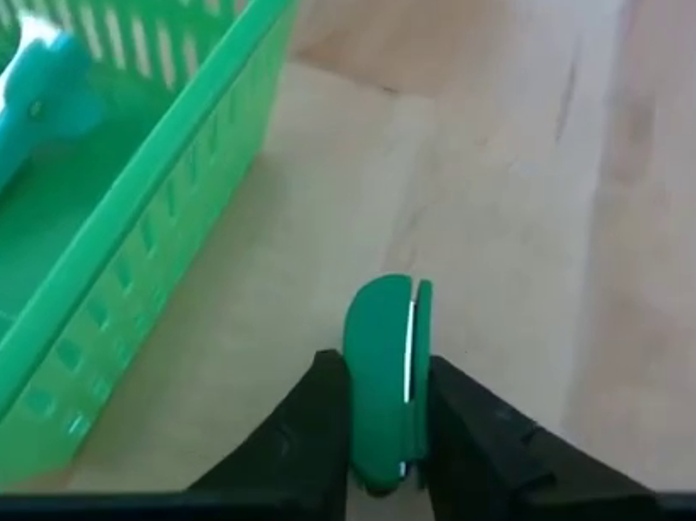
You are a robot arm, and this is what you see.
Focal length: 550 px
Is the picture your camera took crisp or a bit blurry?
A bit blurry

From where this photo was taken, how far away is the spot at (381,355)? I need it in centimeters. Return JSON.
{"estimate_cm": 10.1}

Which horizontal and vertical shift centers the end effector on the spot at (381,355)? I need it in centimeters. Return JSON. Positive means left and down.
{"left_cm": 0.1, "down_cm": -0.9}

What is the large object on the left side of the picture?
It is a green plastic basket with openings in its sides.

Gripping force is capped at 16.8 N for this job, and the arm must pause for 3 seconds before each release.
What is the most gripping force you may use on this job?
16.8 N

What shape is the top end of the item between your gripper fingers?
Rounded

